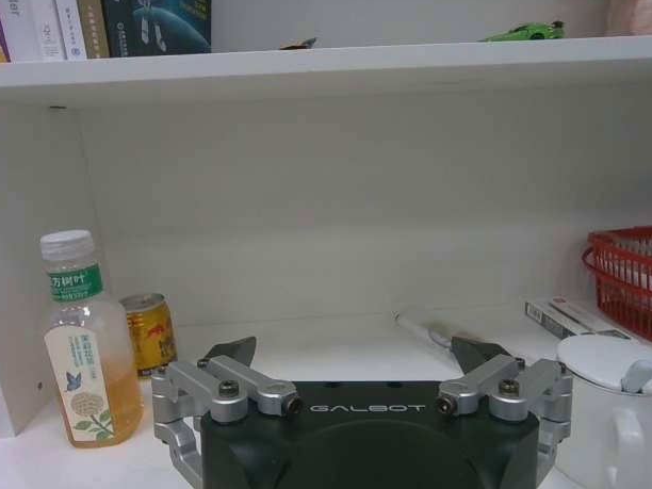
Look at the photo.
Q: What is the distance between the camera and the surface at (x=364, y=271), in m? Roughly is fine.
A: around 0.64 meters
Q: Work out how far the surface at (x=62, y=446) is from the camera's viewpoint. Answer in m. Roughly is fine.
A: around 0.40 meters
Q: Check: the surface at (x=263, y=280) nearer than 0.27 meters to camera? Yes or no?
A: no
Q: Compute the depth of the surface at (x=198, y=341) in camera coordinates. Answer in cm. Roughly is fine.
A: around 60 centimeters
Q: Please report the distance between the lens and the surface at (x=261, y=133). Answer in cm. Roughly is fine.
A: around 58 centimeters
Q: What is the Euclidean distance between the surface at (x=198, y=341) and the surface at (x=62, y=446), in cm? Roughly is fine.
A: around 22 centimeters
